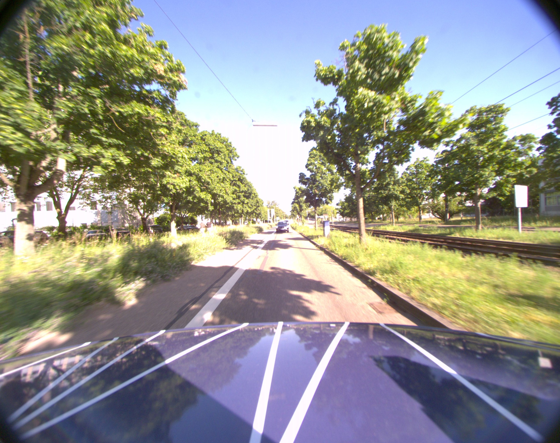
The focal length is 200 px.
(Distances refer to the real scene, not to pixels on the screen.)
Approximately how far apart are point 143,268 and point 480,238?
1875 centimetres

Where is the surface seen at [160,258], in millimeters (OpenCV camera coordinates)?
(-3904, 1117, 6357)

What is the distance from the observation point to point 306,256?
9318 mm

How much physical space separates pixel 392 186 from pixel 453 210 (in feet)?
62.7

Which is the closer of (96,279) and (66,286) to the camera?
(66,286)

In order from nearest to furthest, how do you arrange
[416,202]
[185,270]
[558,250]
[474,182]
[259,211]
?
[185,270]
[558,250]
[474,182]
[416,202]
[259,211]

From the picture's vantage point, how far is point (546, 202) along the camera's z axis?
1262 inches

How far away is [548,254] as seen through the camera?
8682mm

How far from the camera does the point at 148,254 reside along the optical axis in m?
5.96

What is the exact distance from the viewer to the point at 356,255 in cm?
740

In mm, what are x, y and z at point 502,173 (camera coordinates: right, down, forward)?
(15223, -3453, 13510)

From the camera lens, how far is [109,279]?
4.51m

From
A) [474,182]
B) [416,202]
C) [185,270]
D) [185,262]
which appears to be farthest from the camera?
[416,202]

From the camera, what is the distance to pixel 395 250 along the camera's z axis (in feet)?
26.5

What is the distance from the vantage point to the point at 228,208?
1383 inches

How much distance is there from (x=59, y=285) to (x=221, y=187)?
632 inches

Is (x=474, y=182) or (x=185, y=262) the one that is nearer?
(x=185, y=262)

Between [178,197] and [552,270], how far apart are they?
71.2 ft

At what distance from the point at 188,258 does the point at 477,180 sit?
18452 millimetres

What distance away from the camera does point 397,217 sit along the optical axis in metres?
54.8

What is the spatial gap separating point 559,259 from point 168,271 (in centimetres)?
1385

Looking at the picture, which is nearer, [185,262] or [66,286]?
[66,286]

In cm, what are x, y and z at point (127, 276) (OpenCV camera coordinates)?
(-377, 129, 483)
